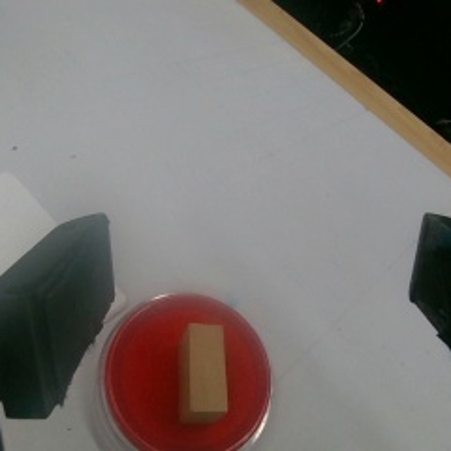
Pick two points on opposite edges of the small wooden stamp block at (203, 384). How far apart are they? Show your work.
Real size ≈ 3.9 cm
Opposite edges: (203, 322), (203, 423)
Apparent size = 423 - 322 = 101 px
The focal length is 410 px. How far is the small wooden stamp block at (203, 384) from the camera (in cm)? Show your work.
Distance from the camera = focal length * real size / apparent size = 410 * 3.9 / 101 = 15.8 cm
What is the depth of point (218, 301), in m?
0.207
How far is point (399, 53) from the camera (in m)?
1.639
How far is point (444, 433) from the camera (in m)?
0.218
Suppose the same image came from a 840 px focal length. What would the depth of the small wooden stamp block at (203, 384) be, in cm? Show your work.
Distance from the camera = focal length * real size / apparent size = 840 * 3.9 / 101 = 32.4 cm
